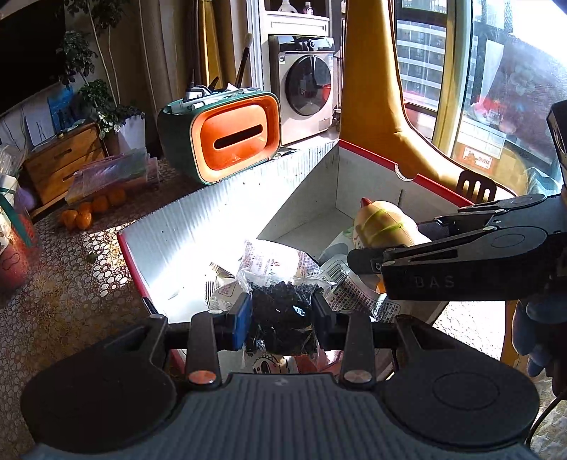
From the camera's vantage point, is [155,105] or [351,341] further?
[155,105]

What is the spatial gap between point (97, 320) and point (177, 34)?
1607 millimetres

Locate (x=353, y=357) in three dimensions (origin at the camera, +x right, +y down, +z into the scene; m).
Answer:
(0.021, 0.035, 0.069)

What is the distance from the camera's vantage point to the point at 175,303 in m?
0.27

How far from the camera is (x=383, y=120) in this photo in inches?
22.71

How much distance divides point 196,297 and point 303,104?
6.120ft

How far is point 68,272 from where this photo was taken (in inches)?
12.20

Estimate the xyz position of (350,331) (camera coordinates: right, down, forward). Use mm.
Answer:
(24, 33, 85)

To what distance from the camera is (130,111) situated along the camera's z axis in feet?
4.31

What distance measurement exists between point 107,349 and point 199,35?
63.97 inches

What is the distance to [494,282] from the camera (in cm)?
7.8

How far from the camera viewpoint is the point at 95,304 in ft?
0.89

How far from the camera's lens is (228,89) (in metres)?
0.43

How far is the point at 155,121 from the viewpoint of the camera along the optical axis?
59.69 inches

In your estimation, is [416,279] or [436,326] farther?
[436,326]

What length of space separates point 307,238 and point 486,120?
7.006ft

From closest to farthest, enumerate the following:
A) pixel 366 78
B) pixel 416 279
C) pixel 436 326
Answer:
pixel 416 279, pixel 436 326, pixel 366 78
